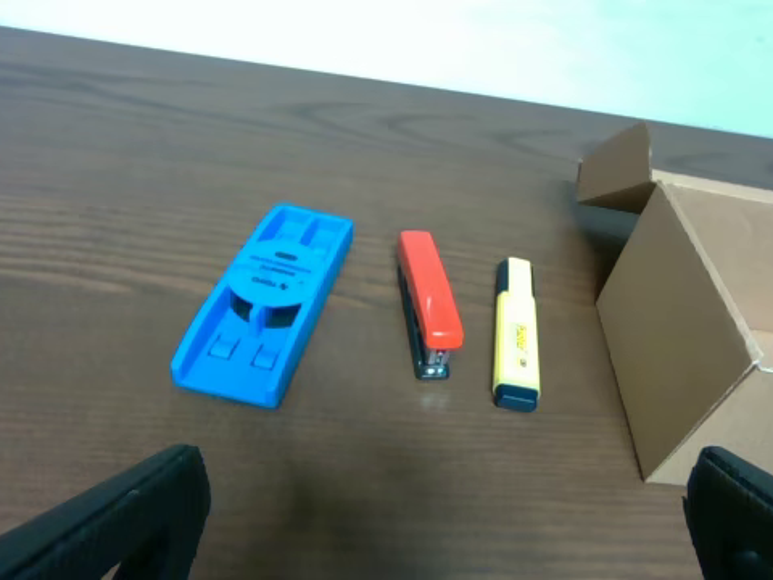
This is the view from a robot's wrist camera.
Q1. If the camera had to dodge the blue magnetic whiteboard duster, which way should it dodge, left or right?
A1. Right

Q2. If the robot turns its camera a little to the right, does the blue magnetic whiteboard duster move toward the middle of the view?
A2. No

